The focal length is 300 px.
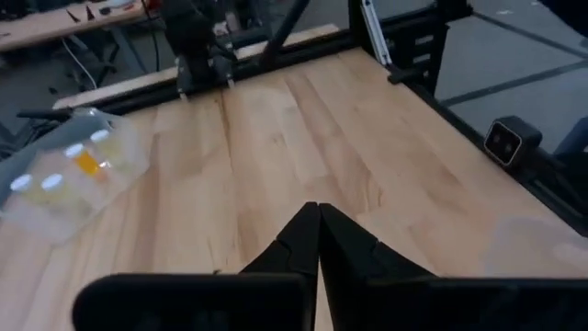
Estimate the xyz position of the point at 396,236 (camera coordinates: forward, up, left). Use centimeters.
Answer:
(33.5, -7.7, -11.3)

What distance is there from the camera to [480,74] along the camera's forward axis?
6.946 feet

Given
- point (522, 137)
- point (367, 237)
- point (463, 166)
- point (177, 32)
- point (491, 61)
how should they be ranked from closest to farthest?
point (367, 237)
point (522, 137)
point (463, 166)
point (177, 32)
point (491, 61)

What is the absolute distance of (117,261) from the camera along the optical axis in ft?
1.23

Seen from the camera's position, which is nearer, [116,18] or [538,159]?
[538,159]

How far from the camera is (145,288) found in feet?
0.11

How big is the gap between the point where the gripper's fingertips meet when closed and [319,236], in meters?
0.03

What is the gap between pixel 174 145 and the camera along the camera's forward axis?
1.758 ft

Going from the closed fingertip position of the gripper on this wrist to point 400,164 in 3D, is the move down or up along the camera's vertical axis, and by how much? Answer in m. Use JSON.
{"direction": "up", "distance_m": 0.025}

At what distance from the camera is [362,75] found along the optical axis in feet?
1.97

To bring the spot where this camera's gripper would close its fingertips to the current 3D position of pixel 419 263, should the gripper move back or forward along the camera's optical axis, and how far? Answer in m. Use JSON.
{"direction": "forward", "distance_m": 0.199}

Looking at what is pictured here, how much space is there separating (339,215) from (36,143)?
561 millimetres

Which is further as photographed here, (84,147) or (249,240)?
(84,147)

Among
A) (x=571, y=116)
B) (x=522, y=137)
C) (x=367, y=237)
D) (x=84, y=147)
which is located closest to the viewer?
(x=367, y=237)

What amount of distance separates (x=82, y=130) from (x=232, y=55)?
1.119ft

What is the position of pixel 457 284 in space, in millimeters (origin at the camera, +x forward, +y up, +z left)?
(35, -14, -19)

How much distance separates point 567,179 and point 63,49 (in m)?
4.22

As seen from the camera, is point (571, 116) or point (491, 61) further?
point (491, 61)

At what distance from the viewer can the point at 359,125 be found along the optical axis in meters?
0.49

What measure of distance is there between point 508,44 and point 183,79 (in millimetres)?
2684

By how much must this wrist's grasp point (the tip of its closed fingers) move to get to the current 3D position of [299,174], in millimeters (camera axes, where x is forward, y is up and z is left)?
(321, 11, 6)

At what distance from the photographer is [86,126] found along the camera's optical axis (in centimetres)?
51.9

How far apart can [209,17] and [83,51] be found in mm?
3475

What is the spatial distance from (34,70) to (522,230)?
16.144 ft

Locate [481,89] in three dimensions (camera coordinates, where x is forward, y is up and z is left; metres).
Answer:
(1.984, 0.532, -1.251)

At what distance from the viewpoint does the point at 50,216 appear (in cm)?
39.0

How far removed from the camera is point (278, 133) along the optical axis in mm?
508
